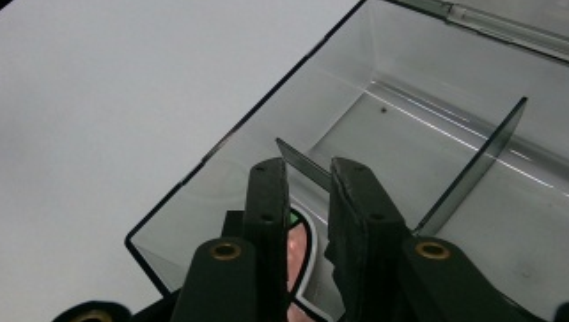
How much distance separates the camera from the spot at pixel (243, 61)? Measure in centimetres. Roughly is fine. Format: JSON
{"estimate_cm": 21}

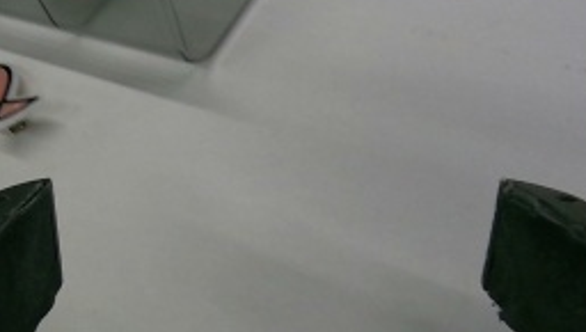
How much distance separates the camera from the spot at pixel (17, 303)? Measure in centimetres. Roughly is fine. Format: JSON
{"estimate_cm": 7}

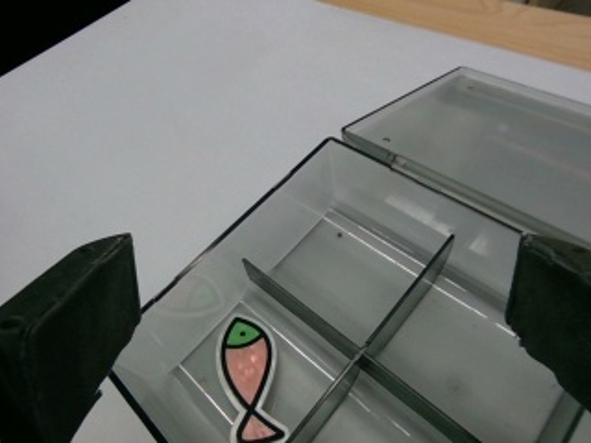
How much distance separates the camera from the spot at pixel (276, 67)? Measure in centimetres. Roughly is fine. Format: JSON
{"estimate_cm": 29}

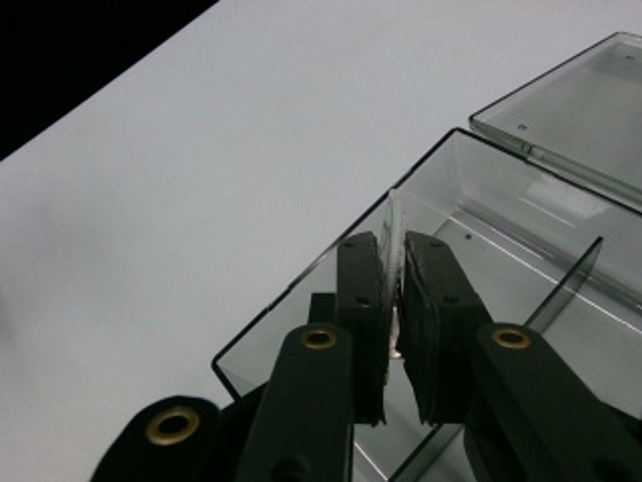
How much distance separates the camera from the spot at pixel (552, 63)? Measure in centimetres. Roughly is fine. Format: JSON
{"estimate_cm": 22}

